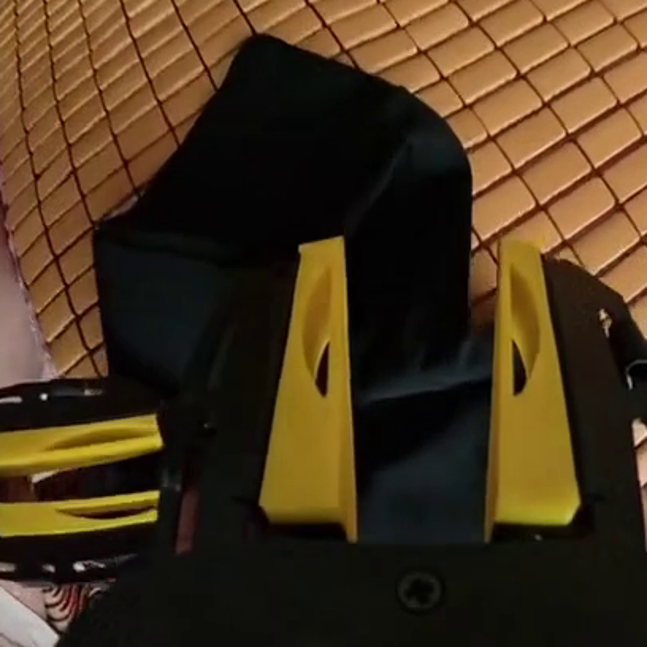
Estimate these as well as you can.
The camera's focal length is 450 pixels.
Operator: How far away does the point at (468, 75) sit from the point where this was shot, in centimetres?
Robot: Approx. 21.9 cm
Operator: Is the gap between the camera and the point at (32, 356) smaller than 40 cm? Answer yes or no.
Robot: Yes
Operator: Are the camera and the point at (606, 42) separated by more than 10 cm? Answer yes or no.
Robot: Yes
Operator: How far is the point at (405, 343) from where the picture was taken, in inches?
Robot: Approx. 8.8 in
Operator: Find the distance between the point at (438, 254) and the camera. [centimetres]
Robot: Approx. 21.9 cm
